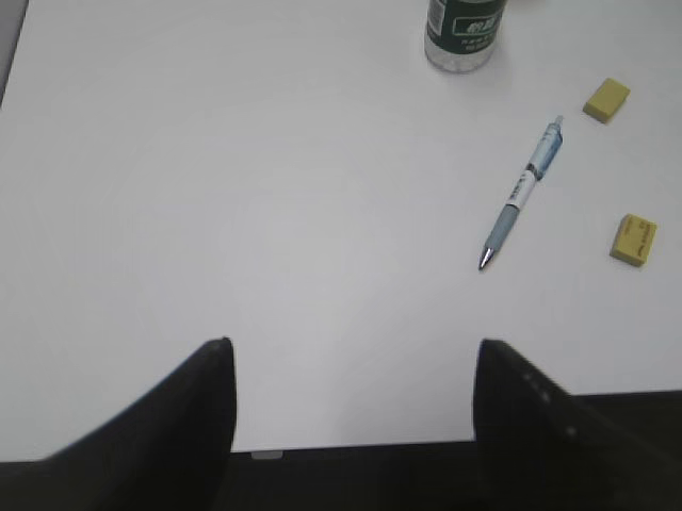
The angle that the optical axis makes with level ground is 68°.
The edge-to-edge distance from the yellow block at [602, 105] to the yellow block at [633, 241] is 8cm.
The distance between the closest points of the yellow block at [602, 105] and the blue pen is 2cm.
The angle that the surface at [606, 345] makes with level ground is 0°.
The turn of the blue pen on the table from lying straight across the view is 59°.
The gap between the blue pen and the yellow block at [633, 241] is 6cm.
